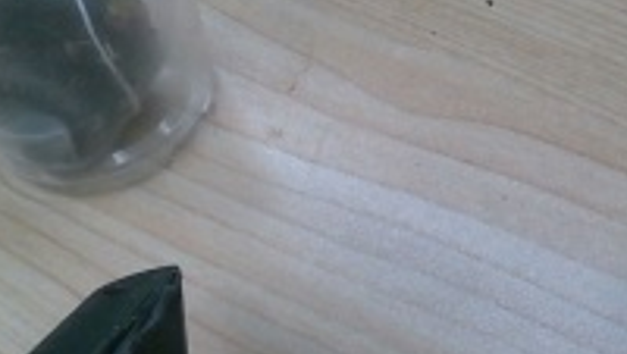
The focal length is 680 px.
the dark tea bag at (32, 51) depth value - 0.122 meters
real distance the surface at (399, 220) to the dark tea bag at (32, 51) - 0.070 meters
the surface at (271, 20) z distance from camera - 0.164 meters
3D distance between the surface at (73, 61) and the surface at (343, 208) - 0.055 meters
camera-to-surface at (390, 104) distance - 0.146 meters
